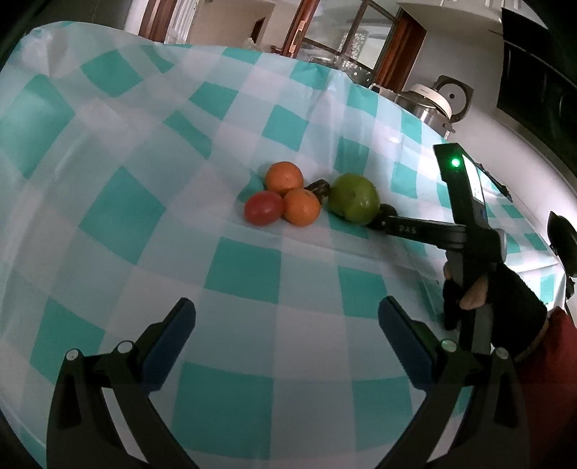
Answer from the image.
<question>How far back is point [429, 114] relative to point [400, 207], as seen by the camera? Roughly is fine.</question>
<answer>Something like 40 cm.</answer>
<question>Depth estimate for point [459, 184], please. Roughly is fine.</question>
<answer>Point [459, 184] sits about 16 cm away.</answer>
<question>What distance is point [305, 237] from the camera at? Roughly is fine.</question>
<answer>Depth: 22 cm.</answer>
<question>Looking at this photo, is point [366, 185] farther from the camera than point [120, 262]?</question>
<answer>yes</answer>
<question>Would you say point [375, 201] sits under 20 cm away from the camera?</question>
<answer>no</answer>
